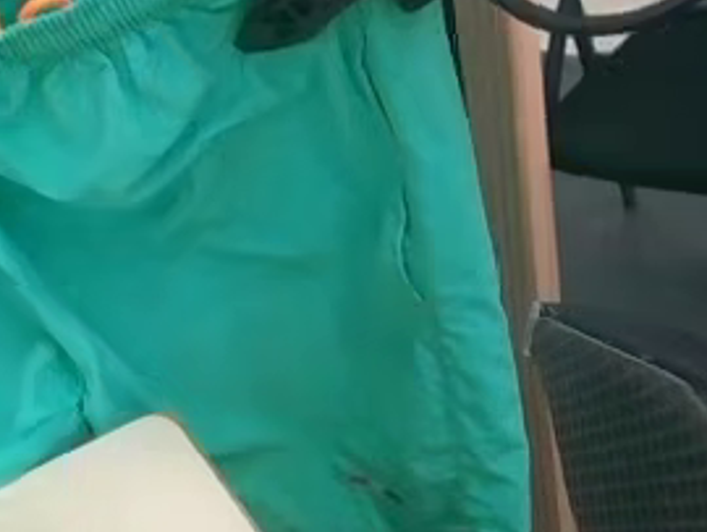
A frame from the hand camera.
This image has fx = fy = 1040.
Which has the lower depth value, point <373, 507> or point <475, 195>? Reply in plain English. Point <475, 195>, I think.
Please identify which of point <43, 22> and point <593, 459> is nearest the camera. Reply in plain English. It looks like point <593, 459> is nearer.
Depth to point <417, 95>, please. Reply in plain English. Looks like 41.3 cm.
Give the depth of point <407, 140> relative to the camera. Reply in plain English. The depth is 42.1 cm.
